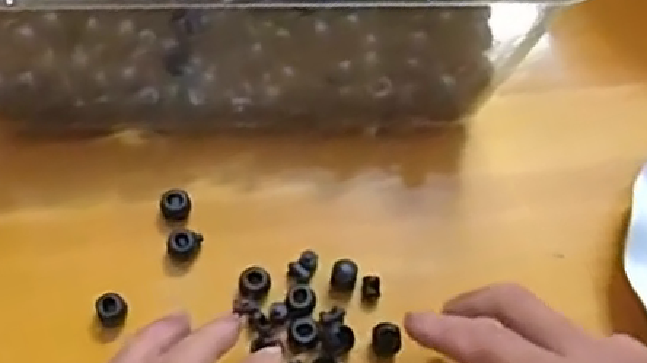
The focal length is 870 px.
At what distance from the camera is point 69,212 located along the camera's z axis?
0.421 metres

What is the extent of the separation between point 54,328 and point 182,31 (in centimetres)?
16.7

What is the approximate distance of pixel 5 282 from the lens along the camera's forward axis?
0.402 meters

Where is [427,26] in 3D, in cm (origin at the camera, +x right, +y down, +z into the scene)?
(5.0, -7.5, 43.9)

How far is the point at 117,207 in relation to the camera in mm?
427

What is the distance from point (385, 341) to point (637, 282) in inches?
4.69

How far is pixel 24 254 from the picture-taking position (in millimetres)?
408

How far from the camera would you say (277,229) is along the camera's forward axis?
0.435 metres

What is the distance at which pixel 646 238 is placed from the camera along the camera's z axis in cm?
42.6

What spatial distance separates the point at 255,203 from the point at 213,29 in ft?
0.312

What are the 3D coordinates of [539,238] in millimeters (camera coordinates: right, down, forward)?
(112, 30, 467)

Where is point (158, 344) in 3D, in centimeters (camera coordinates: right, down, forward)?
(-7.1, 7.0, 36.3)

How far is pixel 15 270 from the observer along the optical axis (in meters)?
0.404

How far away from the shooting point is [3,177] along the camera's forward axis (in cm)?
41.4

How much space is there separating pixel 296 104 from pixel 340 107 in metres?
0.021

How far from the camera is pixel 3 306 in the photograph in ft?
1.309

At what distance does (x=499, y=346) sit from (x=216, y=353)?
0.114m
